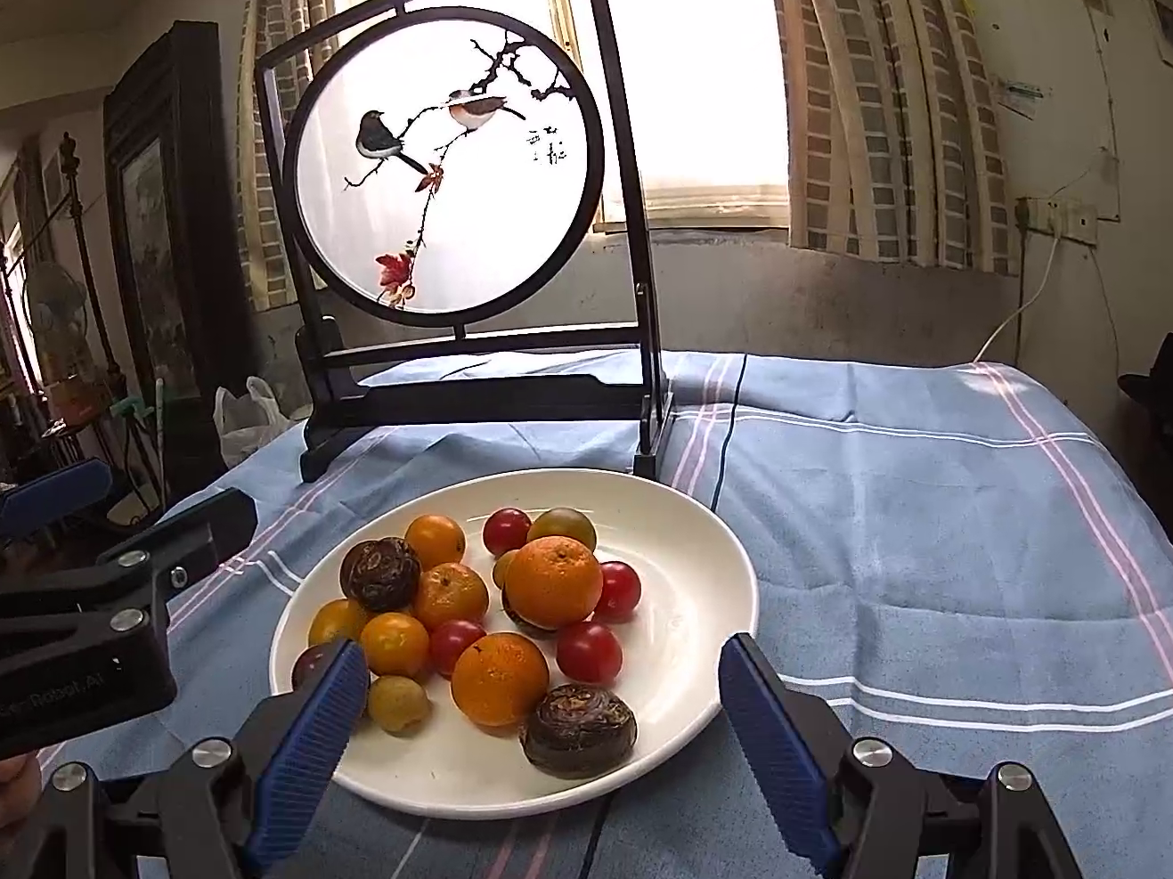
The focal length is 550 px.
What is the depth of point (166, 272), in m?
1.28
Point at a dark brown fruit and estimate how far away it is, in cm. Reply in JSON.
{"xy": [578, 733], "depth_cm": 19.6}
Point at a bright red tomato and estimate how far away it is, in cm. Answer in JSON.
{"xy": [588, 653], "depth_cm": 23.7}
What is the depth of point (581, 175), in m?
0.38
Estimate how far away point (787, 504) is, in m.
0.36
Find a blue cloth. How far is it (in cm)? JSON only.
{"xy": [969, 581], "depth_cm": 25.5}
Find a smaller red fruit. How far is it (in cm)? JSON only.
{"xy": [504, 532], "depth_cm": 33.0}
